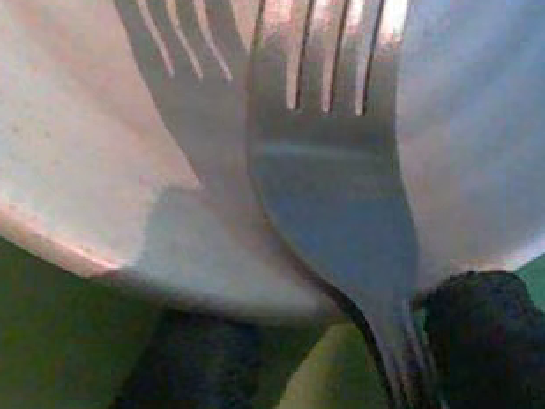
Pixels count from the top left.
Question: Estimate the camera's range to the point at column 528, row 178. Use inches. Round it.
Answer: It's roughly 5 in from the lens.

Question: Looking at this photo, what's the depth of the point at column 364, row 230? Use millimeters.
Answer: Its depth is about 101 mm.

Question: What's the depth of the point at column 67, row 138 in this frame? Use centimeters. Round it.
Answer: That's 8 cm.

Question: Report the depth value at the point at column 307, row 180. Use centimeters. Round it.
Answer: 10 cm, roughly.

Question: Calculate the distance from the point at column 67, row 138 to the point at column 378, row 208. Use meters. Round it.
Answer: Around 0.04 m, point to point.

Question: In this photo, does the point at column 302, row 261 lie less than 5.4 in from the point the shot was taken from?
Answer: yep

